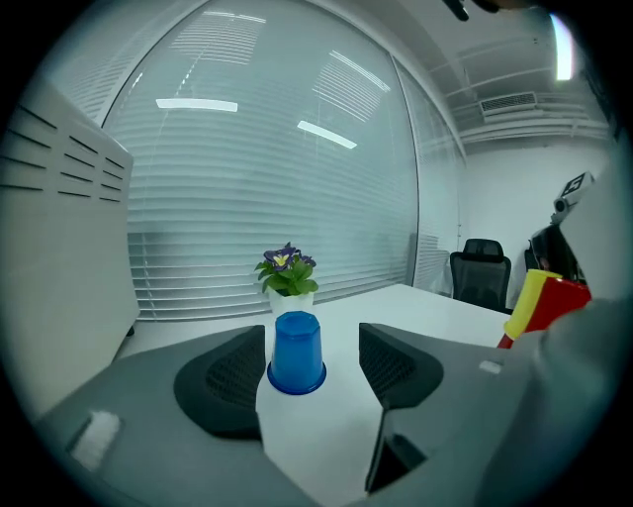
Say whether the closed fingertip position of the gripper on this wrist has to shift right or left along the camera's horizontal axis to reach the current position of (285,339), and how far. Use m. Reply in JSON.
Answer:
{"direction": "left", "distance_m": 0.039}

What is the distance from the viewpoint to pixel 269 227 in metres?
0.311

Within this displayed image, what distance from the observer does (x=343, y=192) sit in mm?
406

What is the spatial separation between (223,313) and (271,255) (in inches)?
6.91

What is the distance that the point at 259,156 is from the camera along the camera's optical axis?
0.280 metres

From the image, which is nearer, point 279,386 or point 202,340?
point 202,340

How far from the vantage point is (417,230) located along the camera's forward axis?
61.1 centimetres

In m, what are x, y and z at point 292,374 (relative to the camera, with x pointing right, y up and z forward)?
(-0.026, -0.128, 0.128)

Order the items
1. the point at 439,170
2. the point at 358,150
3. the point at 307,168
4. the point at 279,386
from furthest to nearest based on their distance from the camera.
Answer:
the point at 439,170
the point at 358,150
the point at 307,168
the point at 279,386

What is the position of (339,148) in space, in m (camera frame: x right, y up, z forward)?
(0.066, 0.307, 0.385)

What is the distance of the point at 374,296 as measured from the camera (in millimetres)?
422

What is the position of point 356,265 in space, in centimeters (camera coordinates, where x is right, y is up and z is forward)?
(12.3, -4.3, 45.9)

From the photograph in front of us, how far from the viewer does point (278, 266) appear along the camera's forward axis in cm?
22.7

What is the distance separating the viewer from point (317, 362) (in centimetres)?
14.1

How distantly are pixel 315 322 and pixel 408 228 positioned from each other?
0.643m

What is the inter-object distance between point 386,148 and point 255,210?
551mm

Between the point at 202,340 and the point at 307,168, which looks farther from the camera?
the point at 307,168

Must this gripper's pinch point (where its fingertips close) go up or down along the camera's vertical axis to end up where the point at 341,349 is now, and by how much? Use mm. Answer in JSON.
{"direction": "down", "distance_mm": 95}

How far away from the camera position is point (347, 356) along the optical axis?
0.186m

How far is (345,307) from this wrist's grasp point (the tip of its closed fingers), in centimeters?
25.8

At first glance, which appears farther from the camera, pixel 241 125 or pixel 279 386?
pixel 241 125

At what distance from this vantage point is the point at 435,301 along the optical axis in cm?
37.0

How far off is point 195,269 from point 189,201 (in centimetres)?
13.1

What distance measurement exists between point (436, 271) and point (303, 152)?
3.635 feet

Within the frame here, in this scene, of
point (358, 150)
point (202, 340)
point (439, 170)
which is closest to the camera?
point (202, 340)

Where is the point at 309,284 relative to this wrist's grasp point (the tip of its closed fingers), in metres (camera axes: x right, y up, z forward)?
(-0.022, -0.003, 0.141)

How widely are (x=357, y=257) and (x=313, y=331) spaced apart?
1.147 feet
